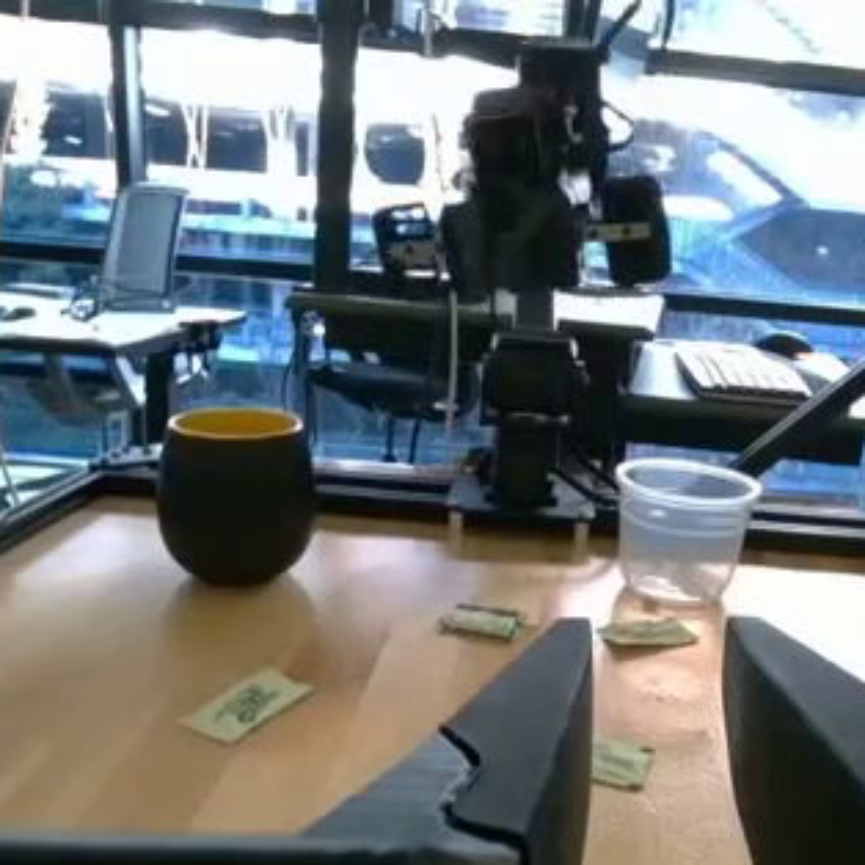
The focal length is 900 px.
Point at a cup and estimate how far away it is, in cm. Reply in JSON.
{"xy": [235, 458], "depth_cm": 57.0}
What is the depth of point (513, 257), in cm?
53.9
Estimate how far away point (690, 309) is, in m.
3.371
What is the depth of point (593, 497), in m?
0.782
